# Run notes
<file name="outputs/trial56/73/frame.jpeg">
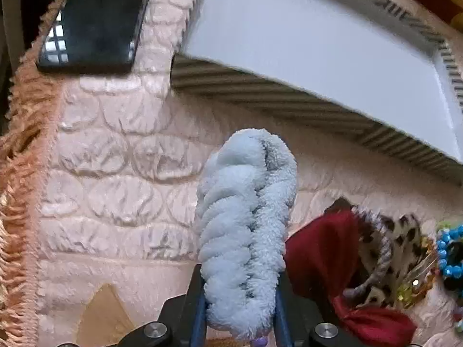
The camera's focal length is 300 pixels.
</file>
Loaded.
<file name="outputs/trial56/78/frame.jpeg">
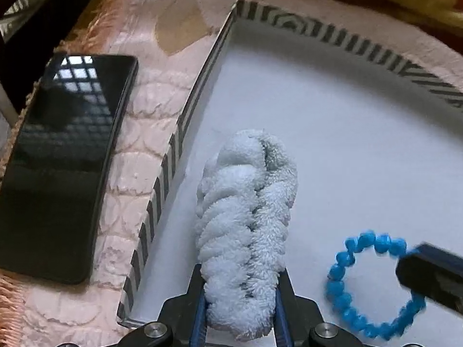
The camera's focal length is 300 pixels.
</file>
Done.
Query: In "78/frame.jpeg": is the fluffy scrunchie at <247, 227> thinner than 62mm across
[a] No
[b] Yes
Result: b
